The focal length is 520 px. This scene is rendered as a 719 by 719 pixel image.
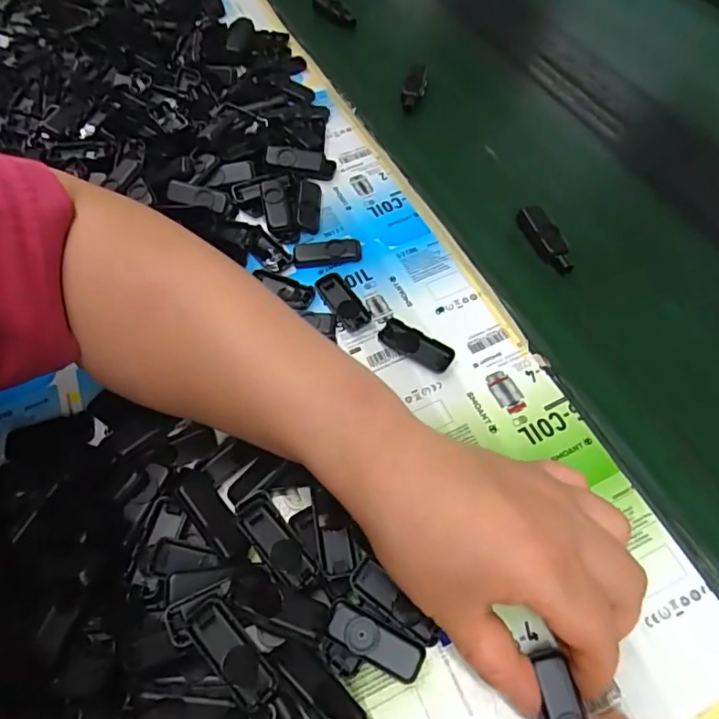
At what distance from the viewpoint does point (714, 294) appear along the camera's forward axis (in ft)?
1.100

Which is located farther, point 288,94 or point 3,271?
point 288,94

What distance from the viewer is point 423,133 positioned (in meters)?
0.453

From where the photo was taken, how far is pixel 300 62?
18.63 inches

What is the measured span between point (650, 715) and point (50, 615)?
0.261 m

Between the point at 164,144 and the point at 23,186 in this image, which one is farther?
the point at 164,144

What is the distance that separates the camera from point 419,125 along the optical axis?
45.4cm

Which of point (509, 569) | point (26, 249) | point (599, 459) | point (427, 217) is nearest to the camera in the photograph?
point (509, 569)

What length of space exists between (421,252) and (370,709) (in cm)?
26.0

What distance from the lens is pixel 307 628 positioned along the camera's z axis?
0.230 meters

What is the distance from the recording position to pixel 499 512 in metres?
0.198

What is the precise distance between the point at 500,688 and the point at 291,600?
9.4cm

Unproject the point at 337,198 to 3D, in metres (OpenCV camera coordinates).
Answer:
(-0.017, -0.118, 0.384)

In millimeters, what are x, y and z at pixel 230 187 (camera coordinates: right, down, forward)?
(-93, -124, 376)

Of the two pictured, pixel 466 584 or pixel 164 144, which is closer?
pixel 466 584

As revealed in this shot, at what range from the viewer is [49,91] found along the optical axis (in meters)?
0.424

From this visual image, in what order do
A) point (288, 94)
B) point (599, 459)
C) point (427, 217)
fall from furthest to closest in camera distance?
point (288, 94) > point (427, 217) > point (599, 459)

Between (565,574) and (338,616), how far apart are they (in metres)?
0.102

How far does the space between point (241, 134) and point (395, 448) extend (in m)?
0.295

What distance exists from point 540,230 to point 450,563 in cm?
24.8

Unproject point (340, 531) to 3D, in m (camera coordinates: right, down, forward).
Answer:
(-0.009, 0.085, 0.257)

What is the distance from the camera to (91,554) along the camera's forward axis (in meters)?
0.247

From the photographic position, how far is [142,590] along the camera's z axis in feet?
0.785
